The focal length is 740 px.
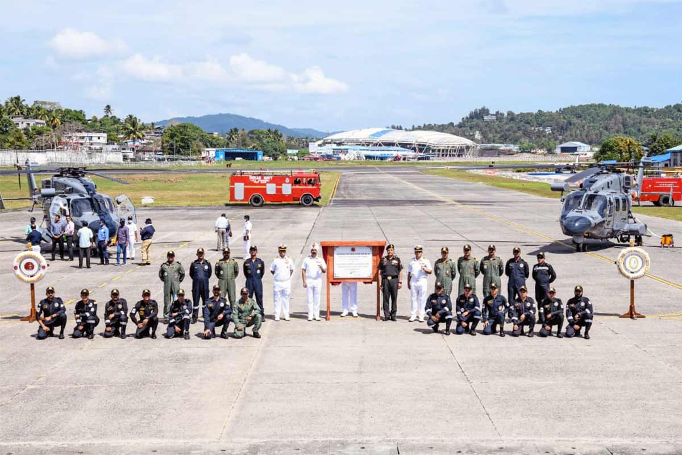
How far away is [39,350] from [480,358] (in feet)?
29.7

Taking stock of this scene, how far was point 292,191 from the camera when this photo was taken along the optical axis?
58375mm

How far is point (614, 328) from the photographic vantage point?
1716 centimetres

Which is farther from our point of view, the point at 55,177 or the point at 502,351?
the point at 55,177

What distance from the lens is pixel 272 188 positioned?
192 feet

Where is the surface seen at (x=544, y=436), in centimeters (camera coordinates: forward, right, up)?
(1053, 290, -298)

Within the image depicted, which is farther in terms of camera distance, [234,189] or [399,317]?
[234,189]

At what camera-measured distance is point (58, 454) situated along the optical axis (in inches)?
395

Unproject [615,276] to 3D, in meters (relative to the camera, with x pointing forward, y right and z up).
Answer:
(24.34, 9.03, -1.62)

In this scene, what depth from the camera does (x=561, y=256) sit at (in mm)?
29172

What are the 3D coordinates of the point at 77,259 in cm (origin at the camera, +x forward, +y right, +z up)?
(2984, -1064, -127)

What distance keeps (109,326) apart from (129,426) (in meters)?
5.69

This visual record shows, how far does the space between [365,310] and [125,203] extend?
672 inches

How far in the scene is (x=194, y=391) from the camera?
12.6 metres

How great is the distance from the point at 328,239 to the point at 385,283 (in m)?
17.2

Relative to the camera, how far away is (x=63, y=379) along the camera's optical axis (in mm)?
13336

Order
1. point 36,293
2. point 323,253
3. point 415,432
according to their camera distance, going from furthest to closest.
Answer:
point 36,293, point 323,253, point 415,432

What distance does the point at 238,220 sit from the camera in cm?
4575

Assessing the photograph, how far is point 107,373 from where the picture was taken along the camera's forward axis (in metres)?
13.6

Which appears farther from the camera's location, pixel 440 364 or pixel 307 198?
pixel 307 198

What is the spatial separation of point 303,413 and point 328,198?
5471 centimetres

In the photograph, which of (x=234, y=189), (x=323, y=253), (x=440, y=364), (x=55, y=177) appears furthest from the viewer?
(x=234, y=189)

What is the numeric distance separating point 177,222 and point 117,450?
3485 centimetres
